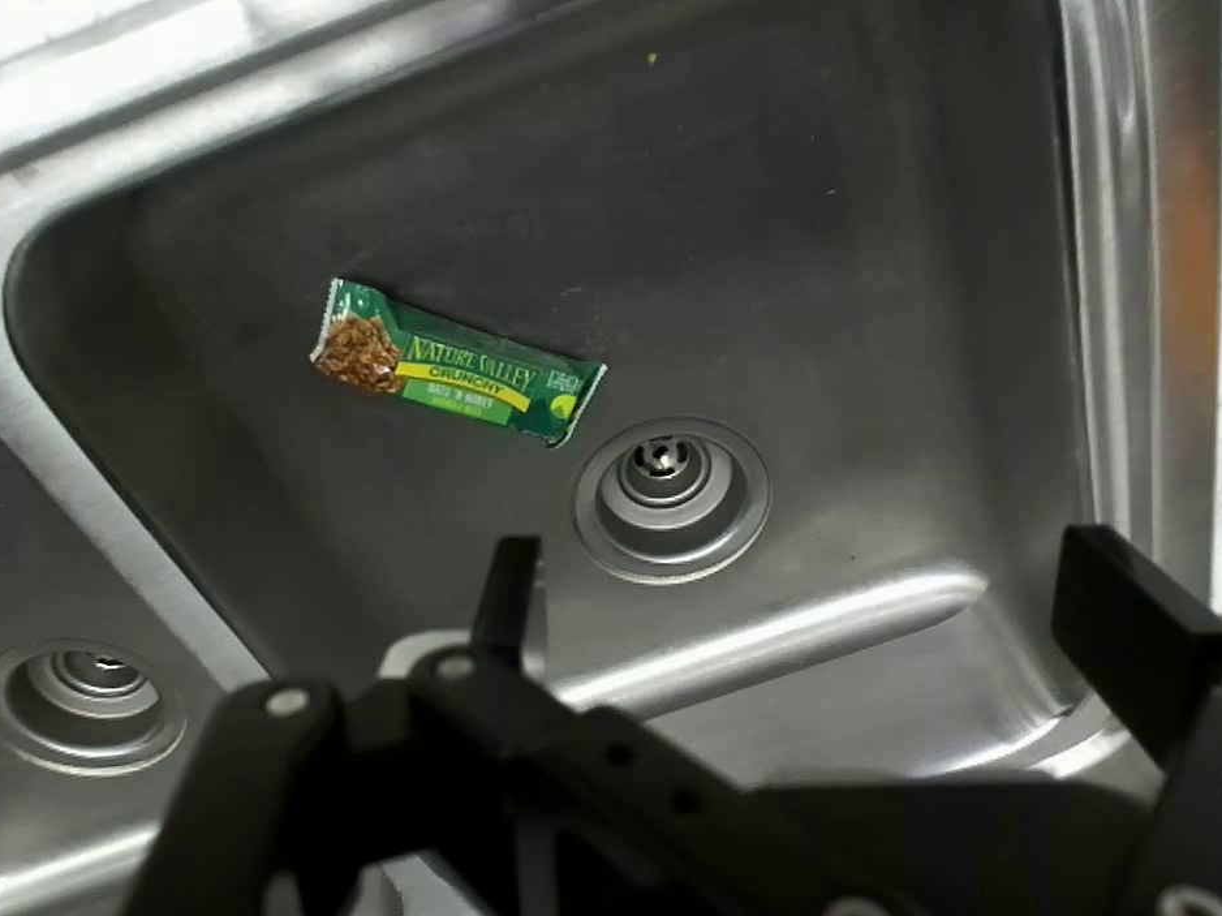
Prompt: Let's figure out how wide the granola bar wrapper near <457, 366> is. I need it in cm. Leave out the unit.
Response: 4

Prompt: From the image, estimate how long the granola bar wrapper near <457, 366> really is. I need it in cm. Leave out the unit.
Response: 13

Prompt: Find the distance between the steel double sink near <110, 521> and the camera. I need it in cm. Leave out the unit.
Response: 36

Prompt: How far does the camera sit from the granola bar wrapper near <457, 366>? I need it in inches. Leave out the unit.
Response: 18

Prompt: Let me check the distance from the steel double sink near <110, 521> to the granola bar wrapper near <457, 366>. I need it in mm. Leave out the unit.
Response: 164

